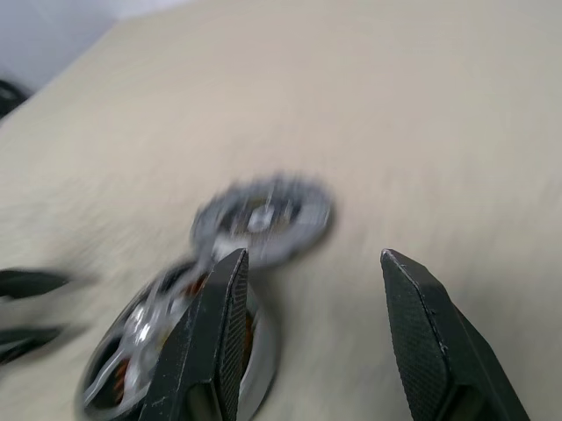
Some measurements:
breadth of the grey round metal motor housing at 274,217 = 8.6 centimeters
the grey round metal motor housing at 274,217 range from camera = 21.0 centimeters
